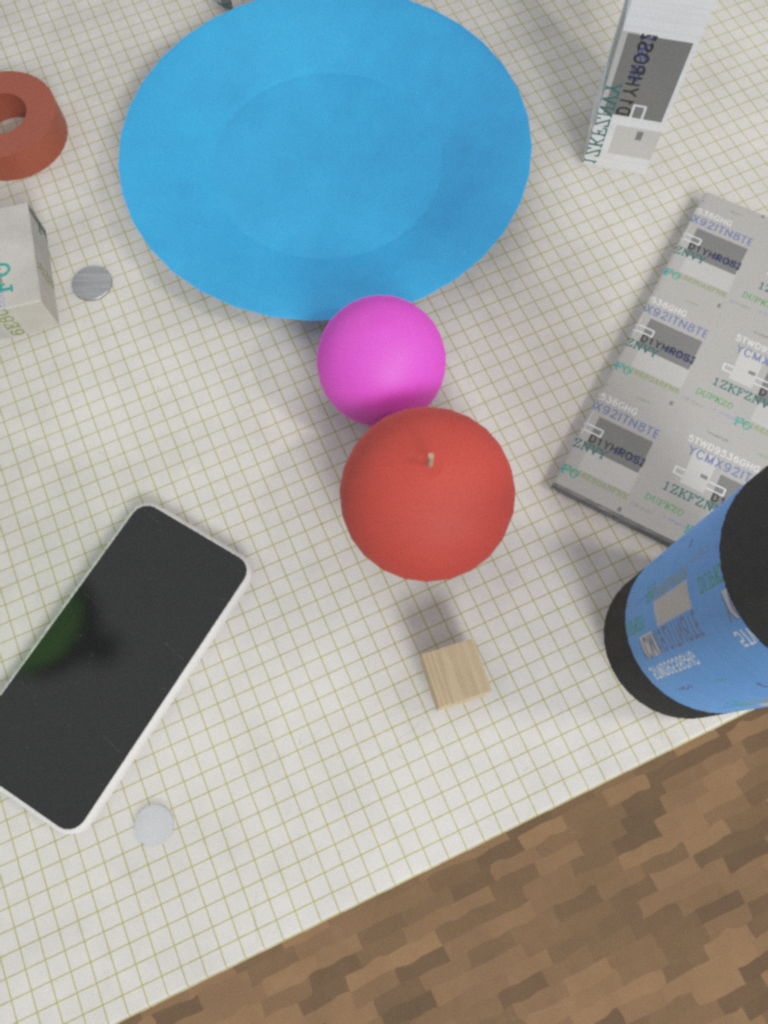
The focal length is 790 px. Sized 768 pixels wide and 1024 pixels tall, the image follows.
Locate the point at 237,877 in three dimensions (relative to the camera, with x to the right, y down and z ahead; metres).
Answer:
(-0.067, 0.168, 0.363)

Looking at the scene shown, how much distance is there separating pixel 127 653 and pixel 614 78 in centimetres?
39.4

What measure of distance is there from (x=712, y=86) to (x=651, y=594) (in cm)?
37.0

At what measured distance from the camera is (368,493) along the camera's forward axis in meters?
0.349

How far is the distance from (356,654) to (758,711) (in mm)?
1021

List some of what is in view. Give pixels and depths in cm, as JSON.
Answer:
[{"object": "plate", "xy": [324, 154], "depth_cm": 48.7}, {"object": "phone", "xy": [113, 664], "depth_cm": 38.6}]

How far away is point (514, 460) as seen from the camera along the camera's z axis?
0.426m

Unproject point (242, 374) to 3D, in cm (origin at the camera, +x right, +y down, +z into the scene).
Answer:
(-8.0, -7.7, 44.5)

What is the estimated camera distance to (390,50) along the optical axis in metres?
0.504

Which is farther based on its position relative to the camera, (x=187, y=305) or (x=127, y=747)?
(x=187, y=305)

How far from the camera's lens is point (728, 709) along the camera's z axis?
0.327 meters

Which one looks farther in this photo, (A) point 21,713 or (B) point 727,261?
(B) point 727,261

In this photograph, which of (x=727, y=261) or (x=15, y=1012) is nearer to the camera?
(x=15, y=1012)

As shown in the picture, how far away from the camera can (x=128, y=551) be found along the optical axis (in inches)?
15.92

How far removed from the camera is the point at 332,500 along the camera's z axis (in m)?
0.420

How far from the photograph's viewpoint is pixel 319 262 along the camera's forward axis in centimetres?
46.1

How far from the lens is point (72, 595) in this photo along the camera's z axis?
0.398 metres

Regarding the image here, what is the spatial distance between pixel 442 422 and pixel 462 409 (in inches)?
3.31
